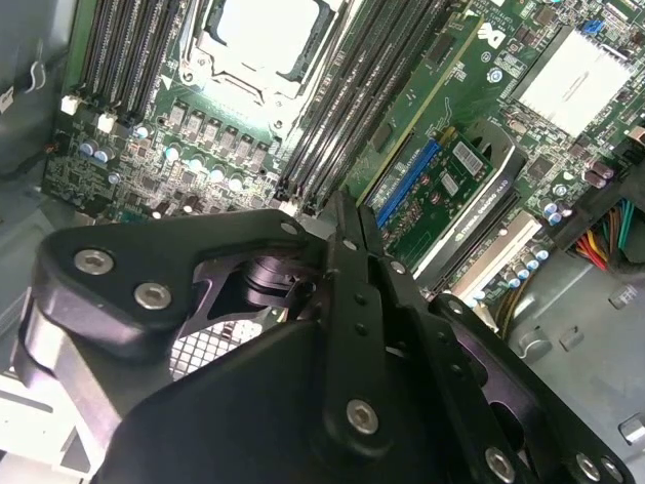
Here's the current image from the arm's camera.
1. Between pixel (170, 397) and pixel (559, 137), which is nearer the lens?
Pixel (170, 397).
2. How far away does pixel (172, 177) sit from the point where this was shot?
25.8 cm.
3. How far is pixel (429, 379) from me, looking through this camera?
8.5 cm.
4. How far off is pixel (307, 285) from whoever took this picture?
12.0 cm.
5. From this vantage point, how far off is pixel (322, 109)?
23.3 cm.
